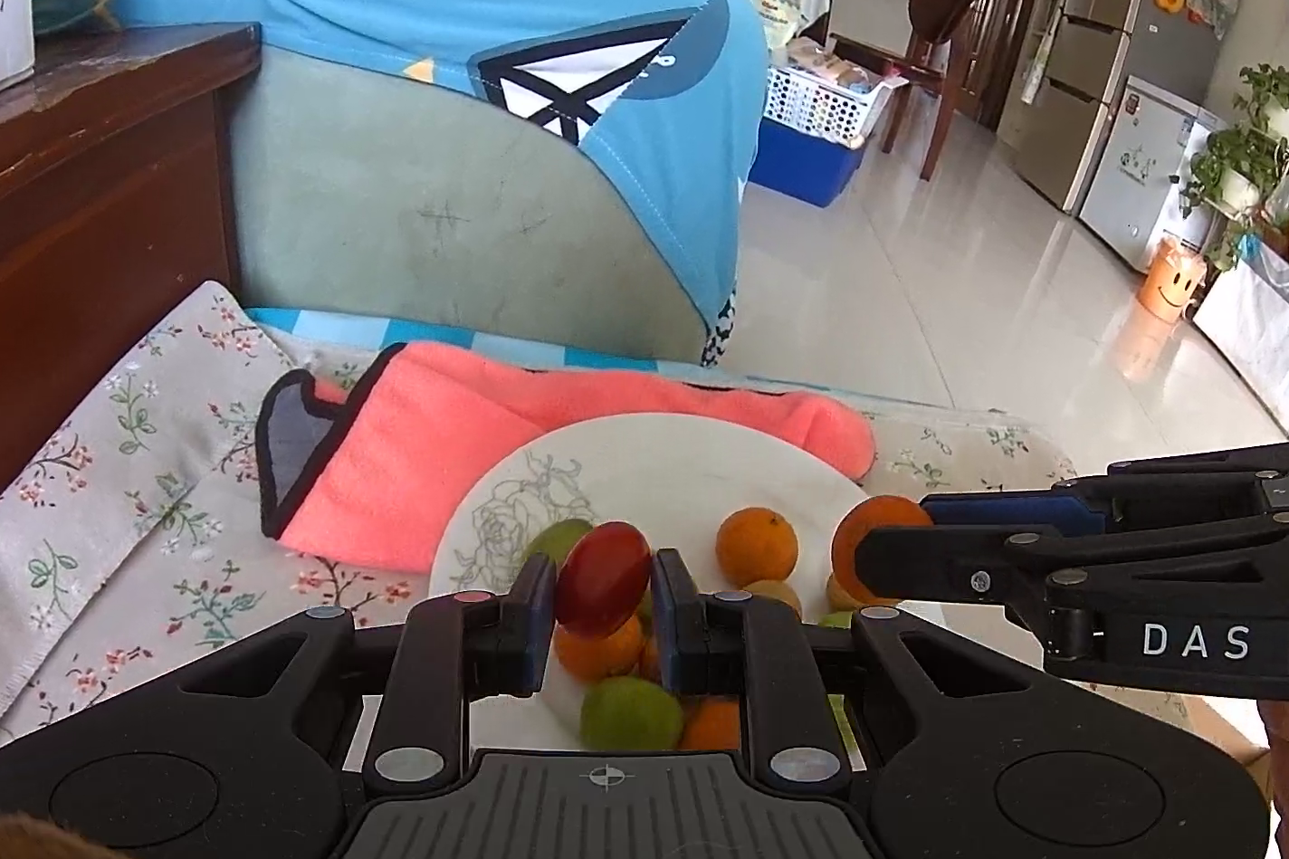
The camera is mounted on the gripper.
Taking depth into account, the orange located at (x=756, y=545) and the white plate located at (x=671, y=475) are 6.2 centimeters apart.
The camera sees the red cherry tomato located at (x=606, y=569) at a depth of 13.4 centimeters.
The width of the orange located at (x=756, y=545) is 3.2 centimeters.
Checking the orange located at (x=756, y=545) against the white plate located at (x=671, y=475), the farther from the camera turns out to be the white plate.
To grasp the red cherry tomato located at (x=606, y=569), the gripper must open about 1.7 centimeters.
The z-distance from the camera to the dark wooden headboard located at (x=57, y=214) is 21.0 centimeters.
